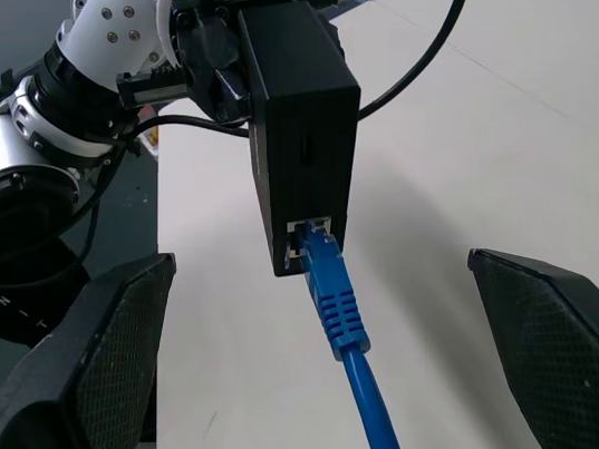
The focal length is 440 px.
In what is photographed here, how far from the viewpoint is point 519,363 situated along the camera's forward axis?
0.273 ft

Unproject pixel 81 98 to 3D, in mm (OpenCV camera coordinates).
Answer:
(-118, -68, 231)

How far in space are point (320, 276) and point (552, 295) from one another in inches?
2.35

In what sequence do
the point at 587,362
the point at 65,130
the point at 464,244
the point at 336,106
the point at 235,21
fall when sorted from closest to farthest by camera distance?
the point at 587,362 < the point at 336,106 < the point at 235,21 < the point at 65,130 < the point at 464,244

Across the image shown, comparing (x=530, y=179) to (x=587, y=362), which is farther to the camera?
(x=530, y=179)

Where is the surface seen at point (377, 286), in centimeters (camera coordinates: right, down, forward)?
(5.5, 4.4, 31.4)

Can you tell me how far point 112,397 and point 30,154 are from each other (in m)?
0.225

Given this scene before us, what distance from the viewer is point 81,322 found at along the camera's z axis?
65mm

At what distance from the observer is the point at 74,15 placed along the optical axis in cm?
21.8

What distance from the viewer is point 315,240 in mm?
132

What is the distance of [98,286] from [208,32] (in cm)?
8.9

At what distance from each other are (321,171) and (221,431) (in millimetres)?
227

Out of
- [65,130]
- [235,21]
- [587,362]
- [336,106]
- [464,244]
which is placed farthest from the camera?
[464,244]

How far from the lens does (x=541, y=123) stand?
36.7cm

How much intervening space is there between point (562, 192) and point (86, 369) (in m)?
0.334

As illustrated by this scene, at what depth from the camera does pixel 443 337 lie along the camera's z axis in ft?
0.894

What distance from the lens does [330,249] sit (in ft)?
0.423

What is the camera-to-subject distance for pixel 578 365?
67 mm

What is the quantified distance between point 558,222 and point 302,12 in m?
0.248

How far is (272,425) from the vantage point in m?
0.274

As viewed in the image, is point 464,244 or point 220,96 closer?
point 220,96

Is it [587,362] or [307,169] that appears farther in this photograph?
[307,169]

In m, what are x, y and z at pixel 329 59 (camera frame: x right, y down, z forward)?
(0.008, -0.043, 0.116)
